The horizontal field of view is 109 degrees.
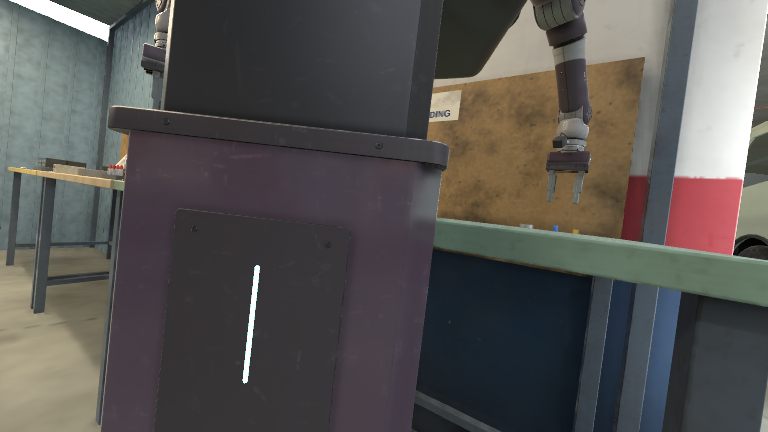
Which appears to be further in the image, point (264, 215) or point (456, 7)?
point (456, 7)

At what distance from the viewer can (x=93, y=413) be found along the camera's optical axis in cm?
100.5

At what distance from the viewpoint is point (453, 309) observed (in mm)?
1037

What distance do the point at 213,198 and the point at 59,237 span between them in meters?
4.616

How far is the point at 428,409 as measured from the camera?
0.994 meters

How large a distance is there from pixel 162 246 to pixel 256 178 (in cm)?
8.2

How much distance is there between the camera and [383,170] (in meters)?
0.190

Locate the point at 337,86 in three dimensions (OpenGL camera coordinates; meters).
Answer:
(-0.034, 0.096, -0.204)

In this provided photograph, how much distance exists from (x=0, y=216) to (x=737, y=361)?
4.863m

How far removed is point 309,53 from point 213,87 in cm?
7.6

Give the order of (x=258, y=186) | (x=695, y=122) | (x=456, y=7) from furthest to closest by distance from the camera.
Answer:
(x=695, y=122) > (x=456, y=7) > (x=258, y=186)

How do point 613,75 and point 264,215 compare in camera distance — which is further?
point 613,75

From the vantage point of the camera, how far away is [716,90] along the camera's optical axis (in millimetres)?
705

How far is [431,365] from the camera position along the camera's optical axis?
1073mm

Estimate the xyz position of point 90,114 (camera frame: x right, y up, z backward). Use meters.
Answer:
(-3.430, 1.186, -3.237)

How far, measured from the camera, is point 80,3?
2.899 meters

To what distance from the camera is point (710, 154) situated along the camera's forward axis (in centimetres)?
70.6

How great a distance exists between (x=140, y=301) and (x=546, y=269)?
37.17 inches

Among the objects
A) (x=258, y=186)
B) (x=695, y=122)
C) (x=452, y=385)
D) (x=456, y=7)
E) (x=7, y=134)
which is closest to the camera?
(x=258, y=186)

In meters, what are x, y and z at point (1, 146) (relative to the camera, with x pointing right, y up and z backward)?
(-3.791, 0.689, -2.746)

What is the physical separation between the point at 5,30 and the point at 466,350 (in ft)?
16.084

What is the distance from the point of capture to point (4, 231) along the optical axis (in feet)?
9.256

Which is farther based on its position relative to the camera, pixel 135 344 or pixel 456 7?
pixel 456 7
